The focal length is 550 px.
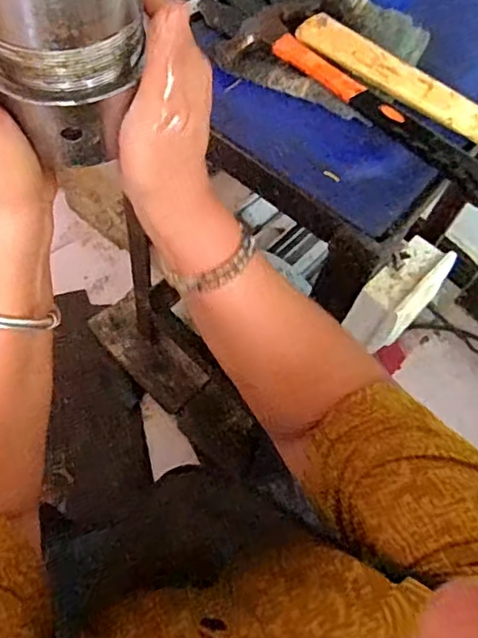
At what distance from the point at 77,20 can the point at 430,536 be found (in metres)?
0.295

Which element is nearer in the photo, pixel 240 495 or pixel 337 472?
pixel 337 472

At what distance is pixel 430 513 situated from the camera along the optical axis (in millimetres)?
302

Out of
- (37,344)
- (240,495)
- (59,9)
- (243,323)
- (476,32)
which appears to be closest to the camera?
(59,9)

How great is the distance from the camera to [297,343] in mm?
381

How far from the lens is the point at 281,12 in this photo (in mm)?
479

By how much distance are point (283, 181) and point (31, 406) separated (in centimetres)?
26.5

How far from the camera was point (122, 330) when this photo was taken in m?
1.046

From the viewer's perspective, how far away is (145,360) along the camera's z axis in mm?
1035

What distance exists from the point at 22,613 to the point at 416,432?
24.2 cm

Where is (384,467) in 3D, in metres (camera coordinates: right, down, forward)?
(0.079, 0.079, 0.340)

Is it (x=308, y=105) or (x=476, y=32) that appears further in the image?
(x=476, y=32)

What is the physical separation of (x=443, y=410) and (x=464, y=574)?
878 mm

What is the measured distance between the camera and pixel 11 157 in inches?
10.38

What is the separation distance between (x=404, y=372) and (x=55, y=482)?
25.74 inches

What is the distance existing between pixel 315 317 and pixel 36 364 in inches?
7.52

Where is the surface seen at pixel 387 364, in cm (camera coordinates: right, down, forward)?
(26.6, 7.2, 108.3)

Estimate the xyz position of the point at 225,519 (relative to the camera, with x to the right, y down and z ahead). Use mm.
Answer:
(-29, 306, 936)

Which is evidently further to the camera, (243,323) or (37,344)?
(243,323)

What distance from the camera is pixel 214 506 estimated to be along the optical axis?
946mm

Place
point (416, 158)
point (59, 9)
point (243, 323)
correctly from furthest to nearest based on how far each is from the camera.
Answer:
point (416, 158) → point (243, 323) → point (59, 9)

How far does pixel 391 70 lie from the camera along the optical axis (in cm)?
47.1

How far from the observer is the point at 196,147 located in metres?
0.288
